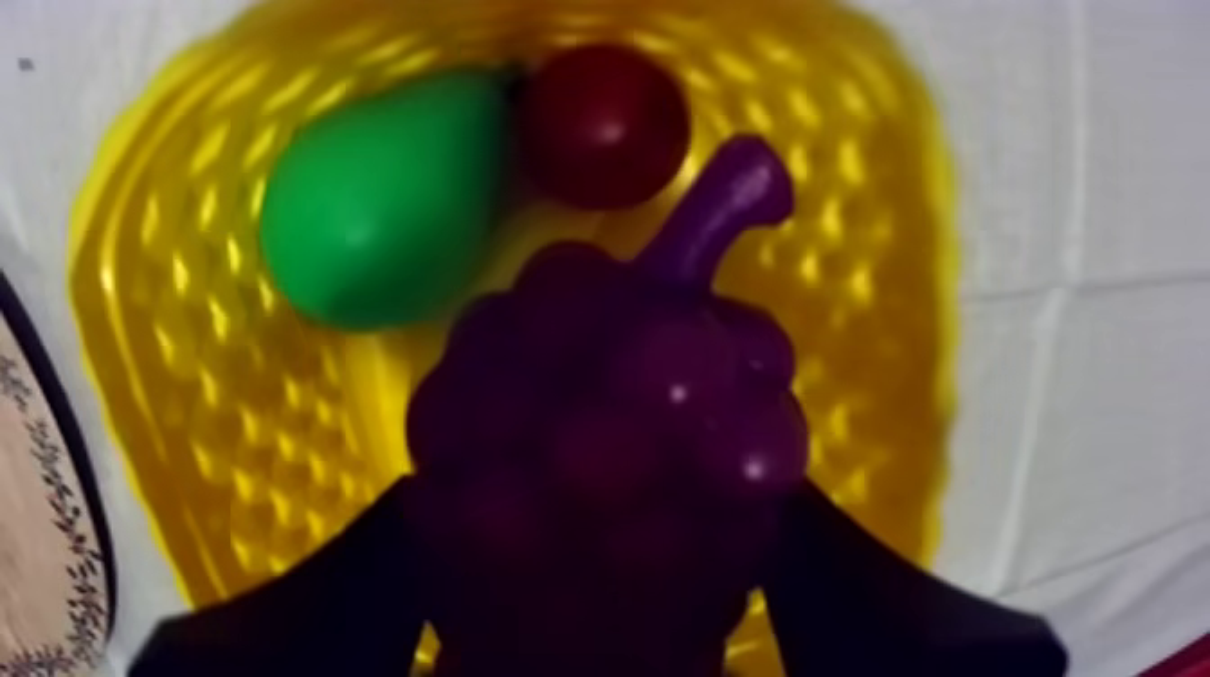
The width of the small red fruit is 5 cm.
The range from the camera to the small red fruit is 17 cm.
